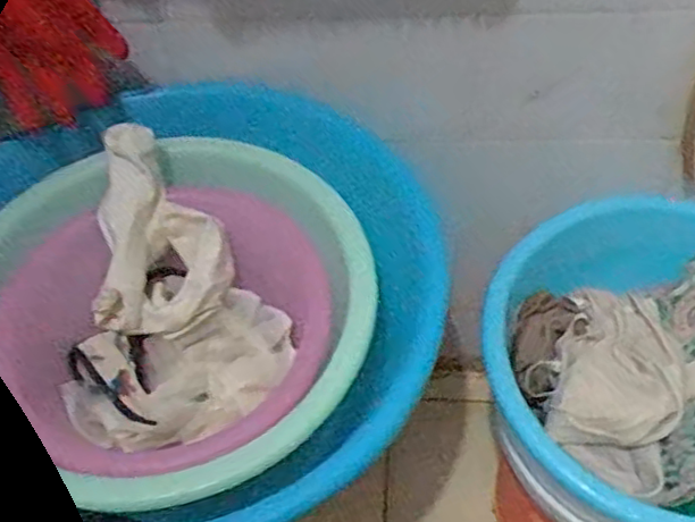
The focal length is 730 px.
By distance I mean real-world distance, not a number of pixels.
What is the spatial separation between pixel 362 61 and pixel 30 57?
312 mm

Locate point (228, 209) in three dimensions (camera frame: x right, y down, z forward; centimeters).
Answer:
(-11.6, -5.1, 71.7)

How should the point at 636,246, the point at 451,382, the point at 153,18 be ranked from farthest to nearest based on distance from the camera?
the point at 451,382
the point at 636,246
the point at 153,18

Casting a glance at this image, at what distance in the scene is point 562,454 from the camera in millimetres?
620

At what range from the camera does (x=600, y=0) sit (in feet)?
2.186

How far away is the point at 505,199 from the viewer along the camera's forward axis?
86.5cm

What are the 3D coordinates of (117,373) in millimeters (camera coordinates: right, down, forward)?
(-213, 105, 679)

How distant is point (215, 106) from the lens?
0.693m

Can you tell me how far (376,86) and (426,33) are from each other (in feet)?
0.279

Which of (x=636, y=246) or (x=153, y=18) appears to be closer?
(x=153, y=18)

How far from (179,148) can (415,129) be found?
0.260 metres

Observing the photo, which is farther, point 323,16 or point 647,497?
point 323,16

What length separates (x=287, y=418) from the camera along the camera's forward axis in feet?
1.793

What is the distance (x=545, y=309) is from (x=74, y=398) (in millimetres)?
452

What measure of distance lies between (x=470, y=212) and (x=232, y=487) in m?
0.477

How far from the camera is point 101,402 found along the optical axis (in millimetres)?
668

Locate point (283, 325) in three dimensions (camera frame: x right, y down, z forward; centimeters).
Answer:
(-5.8, 5.8, 66.2)

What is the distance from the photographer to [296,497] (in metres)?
0.503

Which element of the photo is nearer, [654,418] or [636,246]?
[654,418]

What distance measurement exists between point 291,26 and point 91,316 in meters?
0.329

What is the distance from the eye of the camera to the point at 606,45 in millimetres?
709

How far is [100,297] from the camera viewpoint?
686mm

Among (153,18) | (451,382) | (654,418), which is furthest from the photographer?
(451,382)
